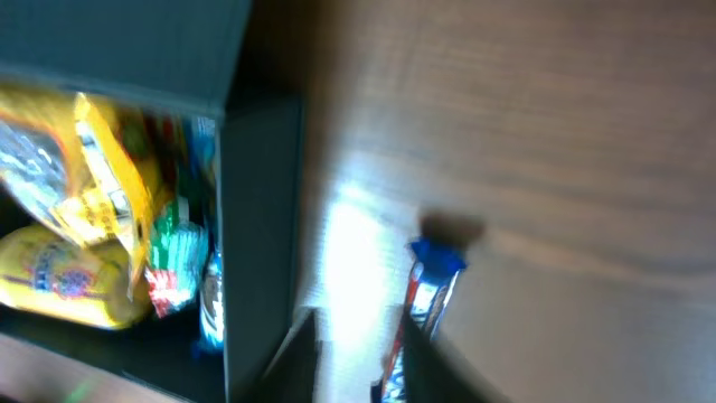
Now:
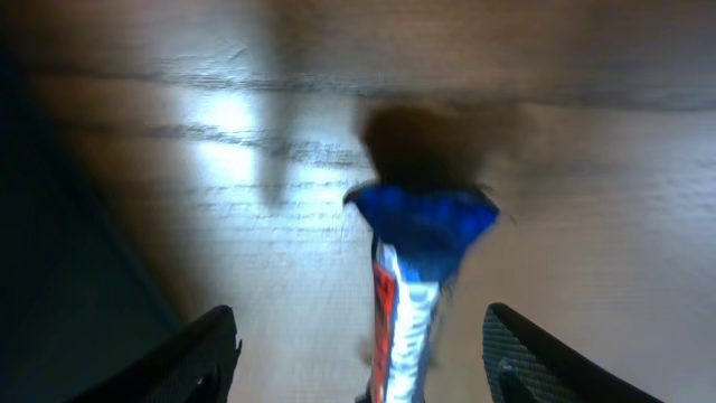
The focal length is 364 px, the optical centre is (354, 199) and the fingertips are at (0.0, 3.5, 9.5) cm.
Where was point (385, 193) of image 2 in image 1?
[422, 245]
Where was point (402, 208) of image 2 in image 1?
[428, 253]
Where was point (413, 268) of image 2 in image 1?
[428, 277]
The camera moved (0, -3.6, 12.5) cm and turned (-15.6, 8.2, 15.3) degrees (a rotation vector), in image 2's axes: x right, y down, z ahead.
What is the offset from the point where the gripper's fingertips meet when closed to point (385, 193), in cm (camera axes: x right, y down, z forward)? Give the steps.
In image 1: (422, 245)
Lens distortion: small
With the camera's turn undone = (422, 245) rotated by (15.6, -8.2, -15.3) degrees = (366, 134)
Disparity in y = 134 - 193 = -59 px
Pixels from centre = 134 - 199 = -65 px
Depth = (focal length · move down - pixels from centre · move ahead) / disparity = (364 · (-3.6) - (-65) · 12.5) / (-59) = (-1310.4 - (-812.5)) / (-59) = -497.9 / (-59) = 8.4 cm
Right of the camera = (x - centre x) · depth / focal length = (385 - 354) · 8.4 / 364 = 0.7 cm
Down from the camera = (y - centre y) · depth / focal length = (193 - 199) · 8.4 / 364 = -0.1 cm
Offset = (right, down, depth) - fingertips = (0.7, -0.1, 8.4) - (0.0, 3.5, 9.5) = (0.7, -3.6, -1.1) cm
Would closing now pinch that exact spot? no
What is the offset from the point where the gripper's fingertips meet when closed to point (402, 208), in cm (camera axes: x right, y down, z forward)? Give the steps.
In image 1: (428, 253)
Lens distortion: small
With the camera's turn undone = (428, 253) rotated by (15.6, -8.2, -15.3) degrees = (374, 140)
Disparity in y = 140 - 208 = -68 px
Pixels from centre = 140 - 199 = -59 px
Depth = (focal length · move down - pixels from centre · move ahead) / disparity = (364 · (-3.6) - (-59) · 12.5) / (-68) = (-1310.4 - (-737.5)) / (-68) = -572.9 / (-68) = 8.4 cm
Right of the camera = (x - centre x) · depth / focal length = (402 - 354) · 8.4 / 364 = 1.1 cm
Down from the camera = (y - centre y) · depth / focal length = (208 - 199) · 8.4 / 364 = 0.2 cm
Offset = (right, down, depth) - fingertips = (1.1, 0.2, 8.4) - (0.0, 3.5, 9.5) = (1.1, -3.3, -1.1) cm
Would closing now pinch that exact spot? no
